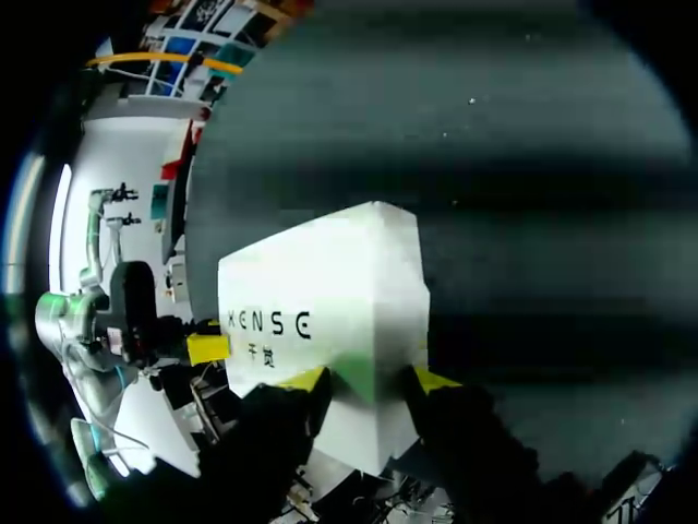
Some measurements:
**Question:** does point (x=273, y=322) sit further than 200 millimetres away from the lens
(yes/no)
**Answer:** no

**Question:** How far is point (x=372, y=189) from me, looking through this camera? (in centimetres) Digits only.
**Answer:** 14.6

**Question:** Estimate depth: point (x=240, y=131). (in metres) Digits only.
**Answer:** 0.280

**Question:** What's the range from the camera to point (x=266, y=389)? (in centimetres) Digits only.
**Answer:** 7.6

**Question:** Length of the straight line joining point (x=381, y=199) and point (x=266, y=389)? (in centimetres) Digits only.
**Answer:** 12.6

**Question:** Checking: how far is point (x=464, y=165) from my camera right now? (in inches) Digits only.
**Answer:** 4.3

